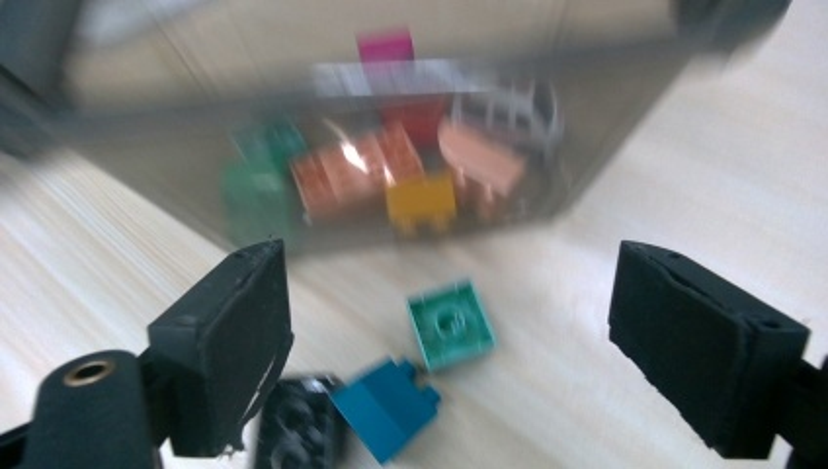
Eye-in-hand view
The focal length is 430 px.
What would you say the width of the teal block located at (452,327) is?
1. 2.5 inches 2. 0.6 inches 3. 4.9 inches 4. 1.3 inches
4
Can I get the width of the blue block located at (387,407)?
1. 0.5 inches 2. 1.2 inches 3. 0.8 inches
2
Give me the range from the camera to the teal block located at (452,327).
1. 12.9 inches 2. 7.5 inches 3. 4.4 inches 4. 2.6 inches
2
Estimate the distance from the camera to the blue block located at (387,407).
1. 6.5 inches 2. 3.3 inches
1
